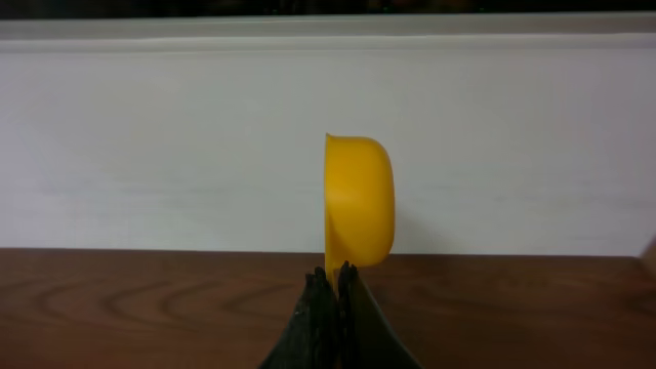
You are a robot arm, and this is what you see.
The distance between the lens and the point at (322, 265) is 0.573 m.
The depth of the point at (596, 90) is 0.402 m.
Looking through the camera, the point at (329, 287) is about 0.089 m away.
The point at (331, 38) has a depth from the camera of 0.374 m.
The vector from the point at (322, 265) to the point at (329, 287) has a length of 0.497 m.
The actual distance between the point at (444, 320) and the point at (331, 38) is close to 0.424 m.
